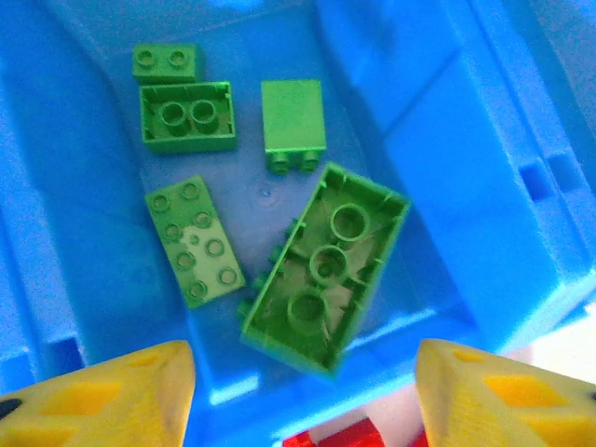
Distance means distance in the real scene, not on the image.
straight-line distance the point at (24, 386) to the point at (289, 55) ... 0.207 m
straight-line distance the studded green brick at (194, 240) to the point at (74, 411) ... 0.118 m
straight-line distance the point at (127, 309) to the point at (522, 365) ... 0.117 m
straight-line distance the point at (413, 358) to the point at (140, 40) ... 0.222 m
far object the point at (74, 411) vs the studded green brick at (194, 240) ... The studded green brick at (194, 240)
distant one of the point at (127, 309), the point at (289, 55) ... The point at (289, 55)
